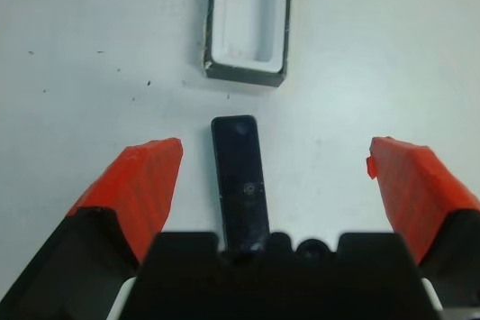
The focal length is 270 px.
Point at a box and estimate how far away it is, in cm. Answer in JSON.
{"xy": [248, 8], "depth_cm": 17.5}
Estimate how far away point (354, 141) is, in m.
0.197
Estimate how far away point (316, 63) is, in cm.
18.9
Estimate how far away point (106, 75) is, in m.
0.156
